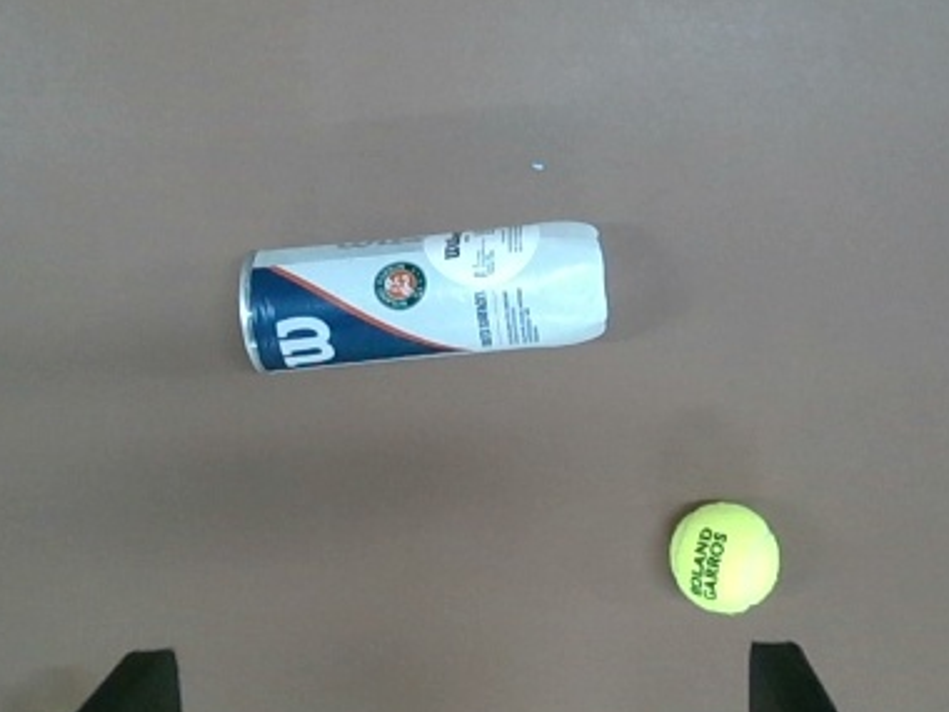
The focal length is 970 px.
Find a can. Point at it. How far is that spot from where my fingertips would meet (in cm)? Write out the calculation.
Where the fingertips would meet: at (466, 660), depth: about 16.4 cm
Can: at (515, 286), depth: about 55.6 cm
Forward = object depth - fingertip depth = 55.6 - 16.4 = 39.2 cm
Right of the fingertips: about 0.2 cm
Down from the fingertips: about -7.3 cm
Distance = sqrt(forward^2 + right^2 + down^2) = sqrt(39.2^2 + 0.2^2 + (-7.3)^2) = 39.9 cm
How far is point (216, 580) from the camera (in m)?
0.66
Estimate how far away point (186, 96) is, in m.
0.61
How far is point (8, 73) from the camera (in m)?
0.61
